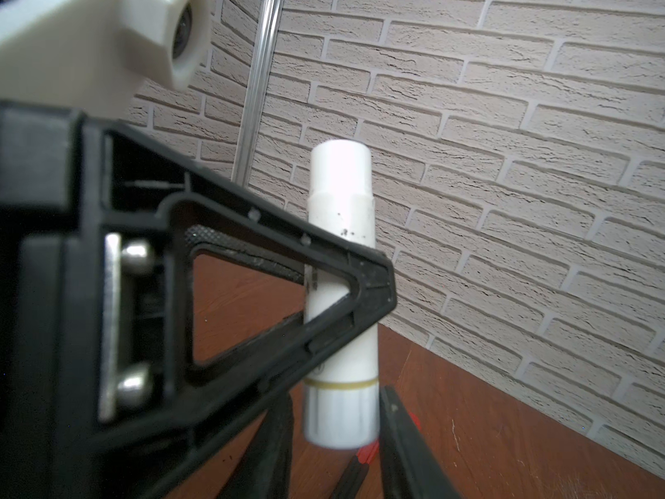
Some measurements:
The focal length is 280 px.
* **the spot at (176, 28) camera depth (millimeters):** 84
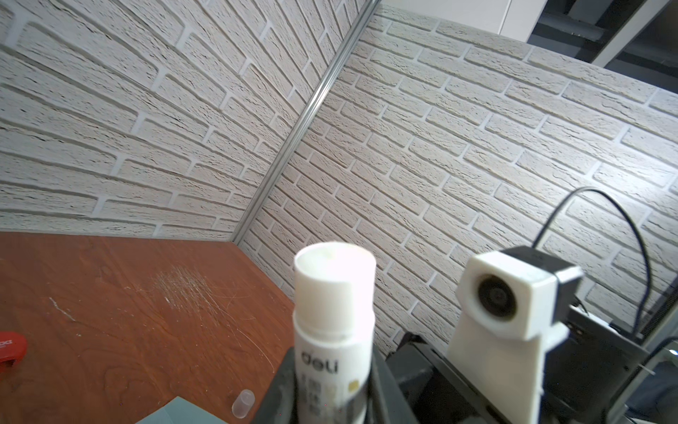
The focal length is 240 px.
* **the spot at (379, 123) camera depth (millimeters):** 765
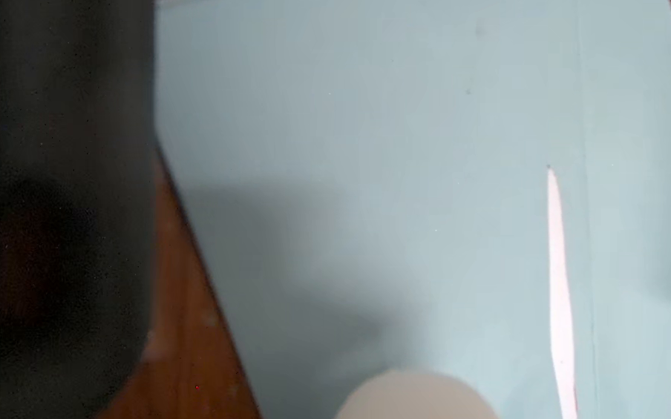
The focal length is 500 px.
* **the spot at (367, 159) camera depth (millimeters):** 93
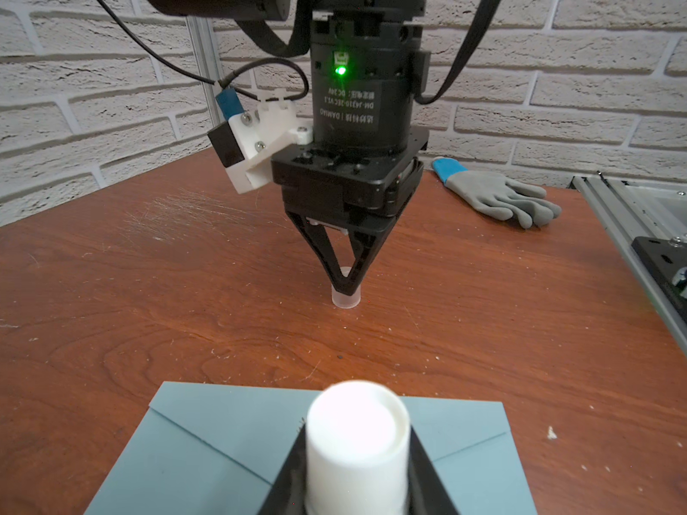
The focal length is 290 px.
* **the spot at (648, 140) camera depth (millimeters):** 441
